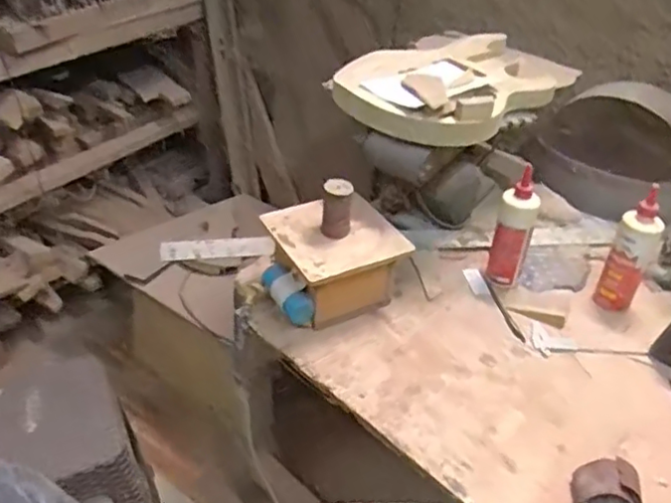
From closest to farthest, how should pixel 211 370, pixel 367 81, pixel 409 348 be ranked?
pixel 409 348 < pixel 367 81 < pixel 211 370

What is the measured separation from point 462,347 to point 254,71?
1388 mm

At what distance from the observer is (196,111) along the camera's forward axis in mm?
2038

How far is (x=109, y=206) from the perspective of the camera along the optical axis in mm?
1878

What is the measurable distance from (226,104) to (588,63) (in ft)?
3.795

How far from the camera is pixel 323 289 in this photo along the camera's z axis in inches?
39.67

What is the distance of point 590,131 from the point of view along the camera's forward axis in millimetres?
1439

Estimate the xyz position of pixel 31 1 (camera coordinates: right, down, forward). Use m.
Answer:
(-0.700, -0.575, 1.430)

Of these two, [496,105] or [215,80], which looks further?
[215,80]

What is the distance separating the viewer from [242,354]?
3.636 feet

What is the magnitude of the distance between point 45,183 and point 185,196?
0.577 m

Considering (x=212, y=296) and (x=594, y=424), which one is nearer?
(x=594, y=424)

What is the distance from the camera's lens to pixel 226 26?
6.421ft

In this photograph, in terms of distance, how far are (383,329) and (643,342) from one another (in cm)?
45.2

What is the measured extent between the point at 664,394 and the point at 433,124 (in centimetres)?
56.6

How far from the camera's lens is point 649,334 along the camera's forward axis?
1098 millimetres

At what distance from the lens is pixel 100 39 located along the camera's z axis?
163.3cm

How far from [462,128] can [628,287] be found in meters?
0.418

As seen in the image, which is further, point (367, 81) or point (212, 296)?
point (212, 296)

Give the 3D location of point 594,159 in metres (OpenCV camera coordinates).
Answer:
(0.608, -0.215, 1.458)

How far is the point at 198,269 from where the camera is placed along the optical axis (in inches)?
66.78

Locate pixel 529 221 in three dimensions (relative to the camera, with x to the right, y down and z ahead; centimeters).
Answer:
(34.8, -5.4, 111.8)

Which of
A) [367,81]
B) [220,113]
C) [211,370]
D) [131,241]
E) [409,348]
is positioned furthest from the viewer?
[220,113]
